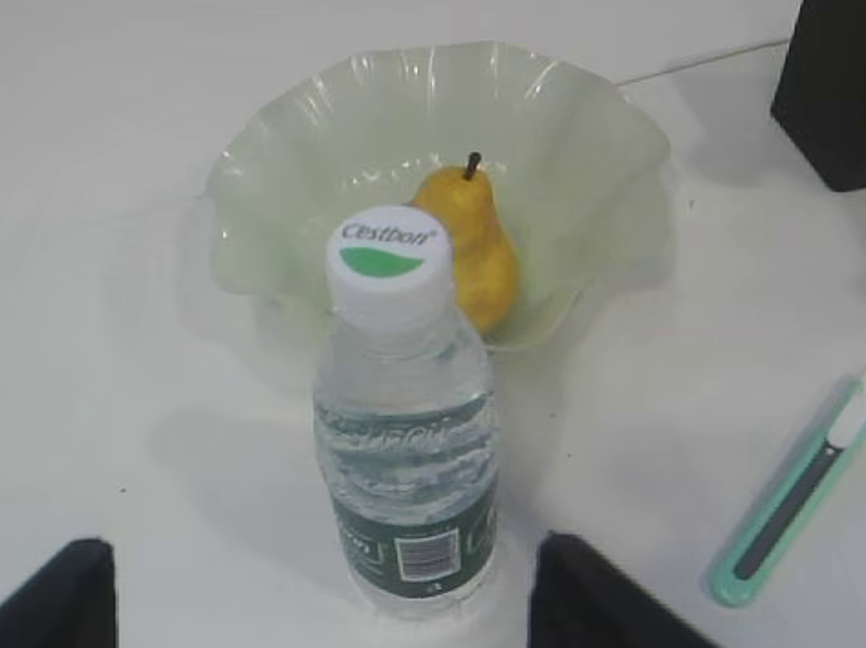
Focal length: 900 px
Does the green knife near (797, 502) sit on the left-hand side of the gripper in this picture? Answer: No
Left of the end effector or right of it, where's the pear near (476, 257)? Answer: Right
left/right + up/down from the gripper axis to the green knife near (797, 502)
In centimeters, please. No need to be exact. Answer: Right: 19 centimeters, down: 10 centimeters
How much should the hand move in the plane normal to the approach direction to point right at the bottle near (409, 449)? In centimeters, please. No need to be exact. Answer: Right: 3 centimeters, down: 4 centimeters
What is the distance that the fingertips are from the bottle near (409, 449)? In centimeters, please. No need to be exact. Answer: Approx. 14 centimeters
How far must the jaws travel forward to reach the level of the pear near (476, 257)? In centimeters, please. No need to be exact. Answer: Approx. 28 centimeters
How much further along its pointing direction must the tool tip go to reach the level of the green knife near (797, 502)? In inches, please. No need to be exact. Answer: Approx. 8 inches
